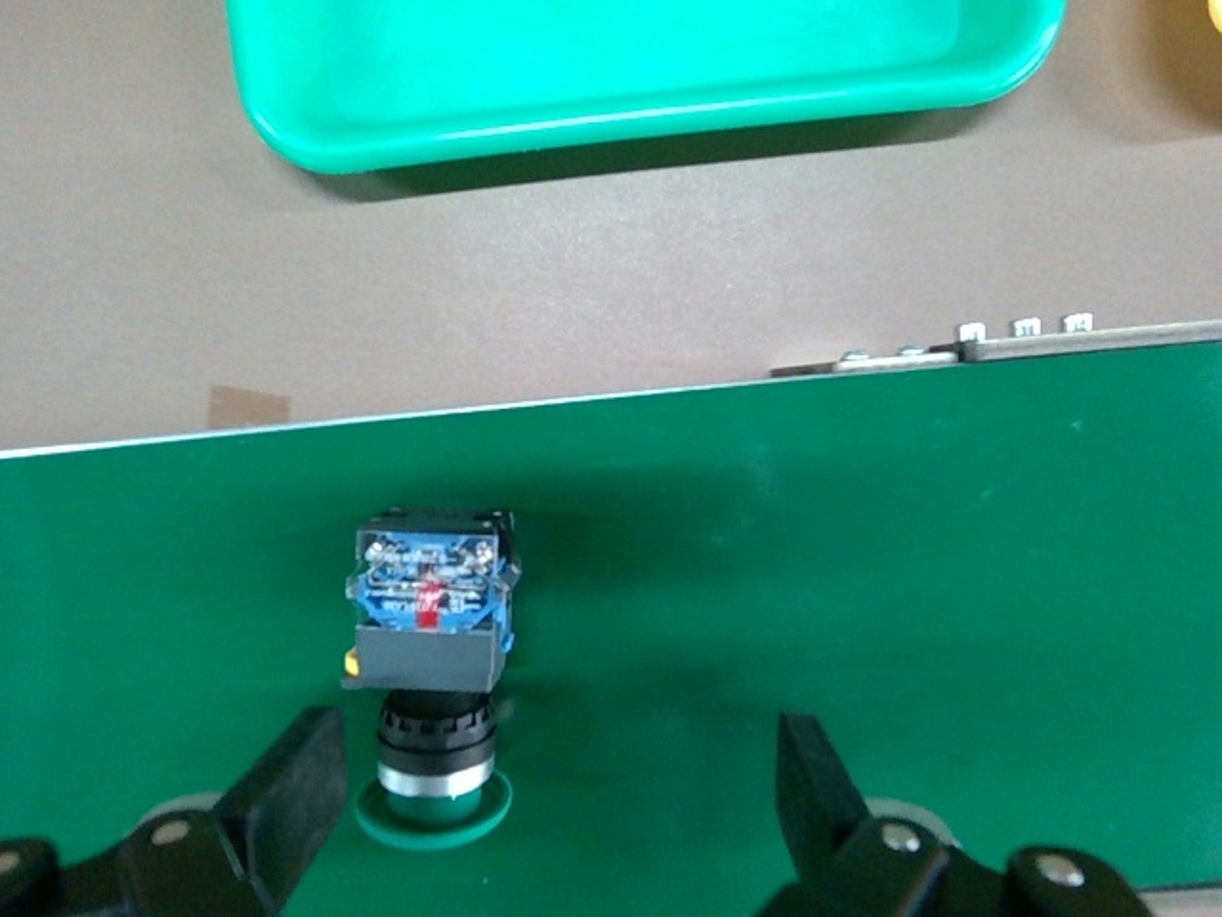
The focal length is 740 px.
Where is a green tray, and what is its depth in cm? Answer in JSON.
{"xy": [632, 77], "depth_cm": 24.6}
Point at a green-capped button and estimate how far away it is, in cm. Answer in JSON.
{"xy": [434, 660], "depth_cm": 16.8}
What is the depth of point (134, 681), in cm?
20.0
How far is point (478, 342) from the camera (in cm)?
25.9
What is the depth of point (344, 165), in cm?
22.9
